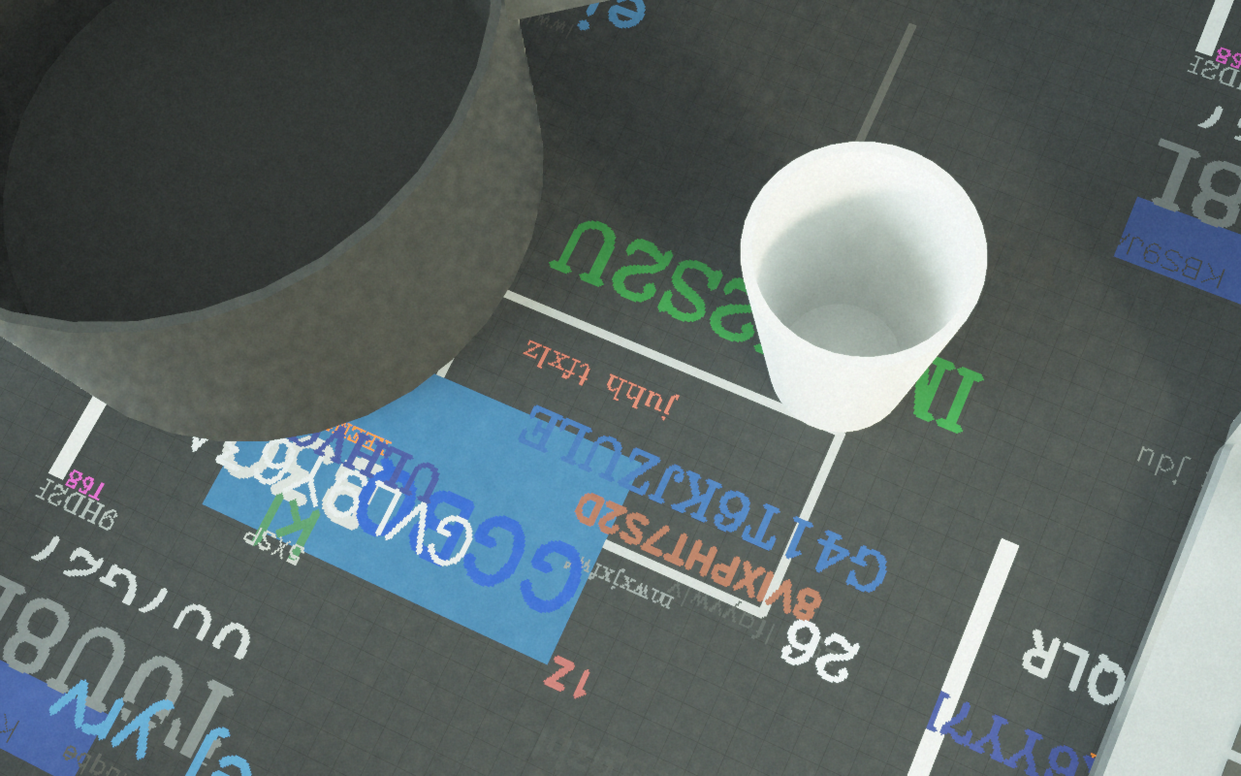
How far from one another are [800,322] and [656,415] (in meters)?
0.056

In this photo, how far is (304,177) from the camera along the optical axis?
51.7 centimetres

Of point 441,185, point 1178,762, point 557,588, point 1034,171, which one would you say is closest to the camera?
point 441,185

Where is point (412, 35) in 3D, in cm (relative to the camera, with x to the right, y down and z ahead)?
(-7.4, -12.6, 53.2)

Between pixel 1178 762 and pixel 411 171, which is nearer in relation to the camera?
pixel 1178 762

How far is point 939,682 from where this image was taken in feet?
1.490

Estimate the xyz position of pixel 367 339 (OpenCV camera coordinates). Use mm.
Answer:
(-75, -14, 440)

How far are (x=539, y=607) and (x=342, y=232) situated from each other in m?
0.147

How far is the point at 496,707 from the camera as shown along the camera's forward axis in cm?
46.2

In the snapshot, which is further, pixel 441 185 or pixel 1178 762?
pixel 1178 762

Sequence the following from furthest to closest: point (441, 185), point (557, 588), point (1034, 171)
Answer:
point (1034, 171) > point (557, 588) > point (441, 185)

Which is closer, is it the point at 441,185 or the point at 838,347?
the point at 441,185

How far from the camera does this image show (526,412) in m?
0.490

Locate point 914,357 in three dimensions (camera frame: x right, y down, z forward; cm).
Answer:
(7.6, -0.8, 38.7)

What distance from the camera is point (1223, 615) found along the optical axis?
1.451 feet

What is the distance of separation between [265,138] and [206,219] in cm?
3.6

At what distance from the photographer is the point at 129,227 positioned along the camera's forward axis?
1.695 feet

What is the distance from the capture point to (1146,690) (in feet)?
1.435

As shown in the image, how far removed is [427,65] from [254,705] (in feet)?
0.744

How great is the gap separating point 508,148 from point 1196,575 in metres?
0.242

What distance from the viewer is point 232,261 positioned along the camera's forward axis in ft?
1.672

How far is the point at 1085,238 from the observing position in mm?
494
